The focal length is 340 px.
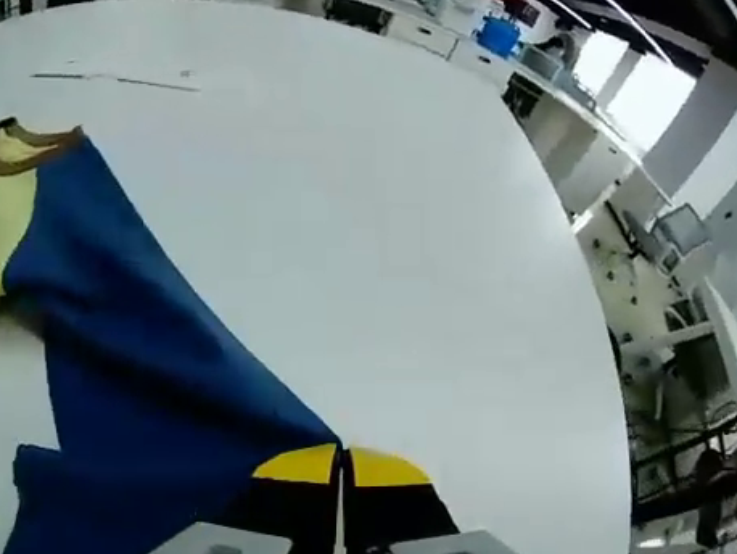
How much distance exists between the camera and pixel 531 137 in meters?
2.724

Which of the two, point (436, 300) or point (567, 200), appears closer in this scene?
point (436, 300)

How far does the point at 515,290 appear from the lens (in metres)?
0.247

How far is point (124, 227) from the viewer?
15.2 cm

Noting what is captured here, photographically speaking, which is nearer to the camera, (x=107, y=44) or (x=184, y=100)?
(x=184, y=100)

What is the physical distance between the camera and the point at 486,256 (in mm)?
259

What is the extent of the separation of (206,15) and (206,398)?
2.433ft

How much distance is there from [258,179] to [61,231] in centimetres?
13.5

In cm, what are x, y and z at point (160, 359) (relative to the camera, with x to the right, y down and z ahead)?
(-8.6, 3.4, 11.9)

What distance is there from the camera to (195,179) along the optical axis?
19.9 cm

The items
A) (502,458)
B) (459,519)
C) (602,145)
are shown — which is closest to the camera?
(459,519)

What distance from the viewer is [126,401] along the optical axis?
0.107 meters

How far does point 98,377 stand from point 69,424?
26 mm

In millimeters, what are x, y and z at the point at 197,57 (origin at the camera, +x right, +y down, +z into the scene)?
(-209, -285, 327)

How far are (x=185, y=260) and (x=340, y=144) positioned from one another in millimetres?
177

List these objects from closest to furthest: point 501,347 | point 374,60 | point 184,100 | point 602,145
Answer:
point 501,347 → point 184,100 → point 374,60 → point 602,145

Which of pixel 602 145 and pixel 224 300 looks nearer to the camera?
pixel 224 300

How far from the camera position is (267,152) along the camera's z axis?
242 millimetres

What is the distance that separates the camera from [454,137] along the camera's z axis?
390mm

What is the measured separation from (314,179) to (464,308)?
13.8 centimetres

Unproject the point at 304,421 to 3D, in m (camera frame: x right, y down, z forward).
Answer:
(-0.025, 0.058, 0.126)

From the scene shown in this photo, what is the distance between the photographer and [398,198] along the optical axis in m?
0.260

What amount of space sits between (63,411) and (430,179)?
312 mm
